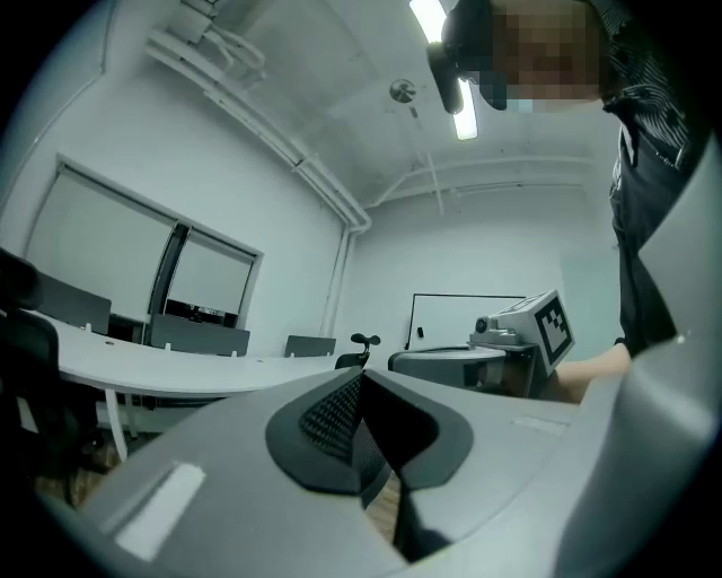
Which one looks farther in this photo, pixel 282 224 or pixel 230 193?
pixel 282 224

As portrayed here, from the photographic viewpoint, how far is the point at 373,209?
9.841ft

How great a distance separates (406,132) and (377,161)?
0.64 m

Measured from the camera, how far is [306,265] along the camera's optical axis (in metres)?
2.12

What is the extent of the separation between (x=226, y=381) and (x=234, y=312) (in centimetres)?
88.8

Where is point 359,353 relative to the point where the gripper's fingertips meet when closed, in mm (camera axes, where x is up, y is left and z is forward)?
(-603, 12, 1463)

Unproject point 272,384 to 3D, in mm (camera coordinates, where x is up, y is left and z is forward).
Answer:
(-684, 606, 1007)

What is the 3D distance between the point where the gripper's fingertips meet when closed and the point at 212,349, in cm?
165.6

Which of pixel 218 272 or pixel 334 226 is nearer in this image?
pixel 218 272

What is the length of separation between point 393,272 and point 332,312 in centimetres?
107.2

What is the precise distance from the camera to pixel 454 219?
2207 millimetres

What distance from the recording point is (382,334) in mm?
2222

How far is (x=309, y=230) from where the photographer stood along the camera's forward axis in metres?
2.16

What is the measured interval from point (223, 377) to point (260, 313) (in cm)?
81.1

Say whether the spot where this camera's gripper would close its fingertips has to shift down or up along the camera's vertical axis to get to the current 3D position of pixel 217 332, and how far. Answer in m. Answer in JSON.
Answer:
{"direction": "down", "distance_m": 0.335}

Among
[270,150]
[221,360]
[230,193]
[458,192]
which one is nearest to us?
[221,360]

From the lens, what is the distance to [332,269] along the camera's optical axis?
256.1cm

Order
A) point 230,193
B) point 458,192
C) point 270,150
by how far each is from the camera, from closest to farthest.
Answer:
point 230,193 → point 270,150 → point 458,192

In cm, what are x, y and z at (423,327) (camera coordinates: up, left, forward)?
(-47.5, -72.5, 182.8)

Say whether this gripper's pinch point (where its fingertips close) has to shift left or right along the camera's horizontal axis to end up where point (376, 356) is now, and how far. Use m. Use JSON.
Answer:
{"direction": "right", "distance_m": 0.213}

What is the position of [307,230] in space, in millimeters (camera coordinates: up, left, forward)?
(729, 688, 2120)

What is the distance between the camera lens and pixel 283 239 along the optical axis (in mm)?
1826

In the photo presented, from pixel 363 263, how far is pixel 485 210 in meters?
2.03

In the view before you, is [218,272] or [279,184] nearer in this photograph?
[218,272]

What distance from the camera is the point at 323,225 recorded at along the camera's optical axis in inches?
93.43

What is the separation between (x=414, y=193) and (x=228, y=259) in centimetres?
266.1

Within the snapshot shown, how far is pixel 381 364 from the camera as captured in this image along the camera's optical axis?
6.895ft
